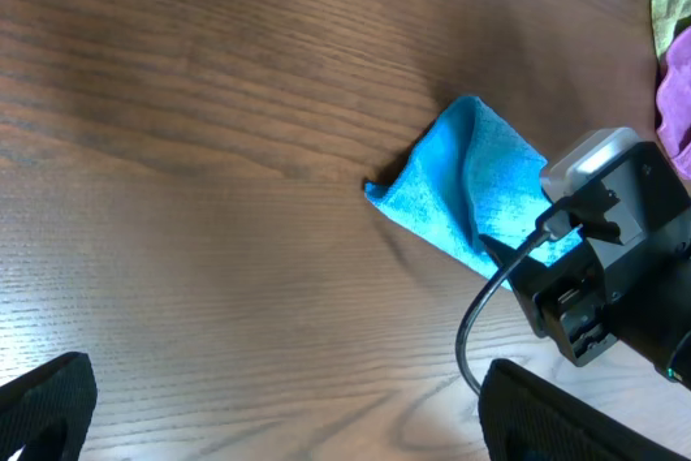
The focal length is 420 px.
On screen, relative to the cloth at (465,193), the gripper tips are lower.
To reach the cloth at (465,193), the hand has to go right.
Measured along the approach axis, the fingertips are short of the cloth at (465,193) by 26 cm.
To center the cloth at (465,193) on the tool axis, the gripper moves 15 cm to the right and 6 cm down.
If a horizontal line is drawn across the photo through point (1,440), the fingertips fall above it.
